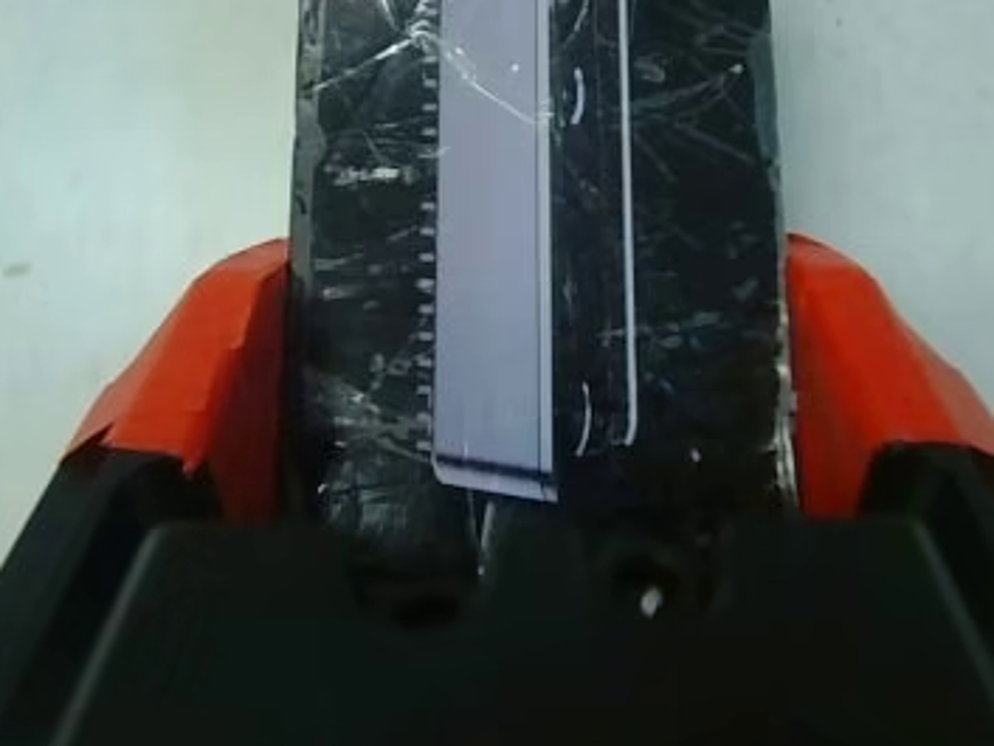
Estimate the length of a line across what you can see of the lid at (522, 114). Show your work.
Actual size ≈ 6.0 cm
Opposite edges: (296, 122), (771, 106)
Size in the image = √((771 − 296)² + (122 − 106)²) = 475 px
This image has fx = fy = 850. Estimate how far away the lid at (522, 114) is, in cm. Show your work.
Depth = focal length × actual size ÷ size in the image = 850 × 6.0 ÷ 475 = 10.7 cm
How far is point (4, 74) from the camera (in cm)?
14.0
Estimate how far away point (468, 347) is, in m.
0.100
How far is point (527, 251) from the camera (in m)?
0.101
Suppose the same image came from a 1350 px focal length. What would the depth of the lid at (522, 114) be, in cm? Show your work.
Depth = focal length × actual size ÷ size in the image = 1350 × 6.0 ÷ 475 = 17.1 cm
